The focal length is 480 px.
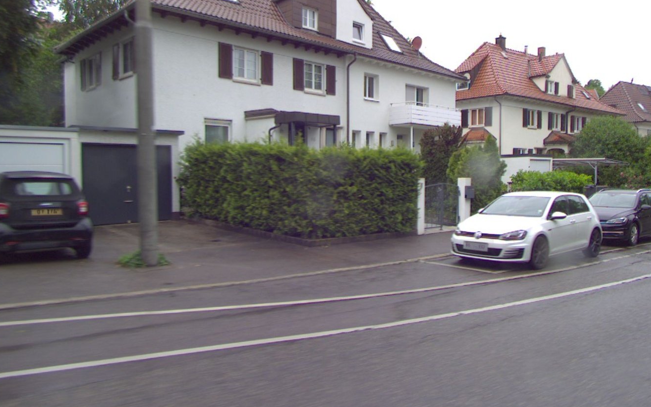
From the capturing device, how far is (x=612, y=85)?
5278 cm

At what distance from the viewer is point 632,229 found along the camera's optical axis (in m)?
13.1

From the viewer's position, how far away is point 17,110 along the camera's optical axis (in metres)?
17.7

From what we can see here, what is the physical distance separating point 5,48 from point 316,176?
1224 cm

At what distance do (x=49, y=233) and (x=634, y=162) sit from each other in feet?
112

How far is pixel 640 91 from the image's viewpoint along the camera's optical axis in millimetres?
53791

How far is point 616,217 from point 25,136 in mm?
15041

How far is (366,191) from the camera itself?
40.1 ft

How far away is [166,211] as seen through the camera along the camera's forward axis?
15.1m

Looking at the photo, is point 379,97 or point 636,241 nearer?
point 636,241

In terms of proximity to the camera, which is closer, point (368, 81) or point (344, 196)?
point (344, 196)

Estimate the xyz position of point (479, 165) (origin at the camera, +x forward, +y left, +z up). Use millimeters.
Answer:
(15079, -4858, 1136)

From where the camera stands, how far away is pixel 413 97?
949 inches

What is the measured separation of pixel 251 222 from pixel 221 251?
3045mm

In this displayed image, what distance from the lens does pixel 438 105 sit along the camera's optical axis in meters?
28.1

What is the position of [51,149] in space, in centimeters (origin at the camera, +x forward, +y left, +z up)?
(1191, 668, 128)

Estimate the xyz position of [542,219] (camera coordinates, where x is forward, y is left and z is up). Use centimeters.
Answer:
(954, -432, -30)

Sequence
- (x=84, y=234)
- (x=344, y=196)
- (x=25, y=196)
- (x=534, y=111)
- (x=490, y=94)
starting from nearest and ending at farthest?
(x=25, y=196), (x=84, y=234), (x=344, y=196), (x=490, y=94), (x=534, y=111)

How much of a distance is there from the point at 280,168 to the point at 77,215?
4551mm

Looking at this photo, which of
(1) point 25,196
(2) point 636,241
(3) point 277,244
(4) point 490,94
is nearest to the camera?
(1) point 25,196

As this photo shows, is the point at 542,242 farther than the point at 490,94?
No

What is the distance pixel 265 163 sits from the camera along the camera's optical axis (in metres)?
12.2

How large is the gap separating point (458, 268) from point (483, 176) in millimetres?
6654
